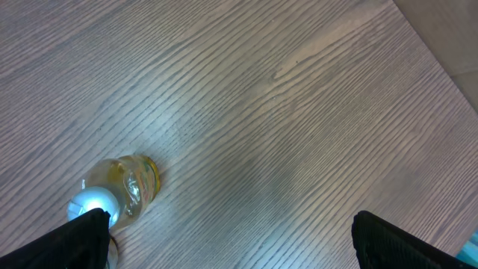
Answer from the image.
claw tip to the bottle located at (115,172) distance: 15.8 cm
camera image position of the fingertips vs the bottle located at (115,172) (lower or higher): lower
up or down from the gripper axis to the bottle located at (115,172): down
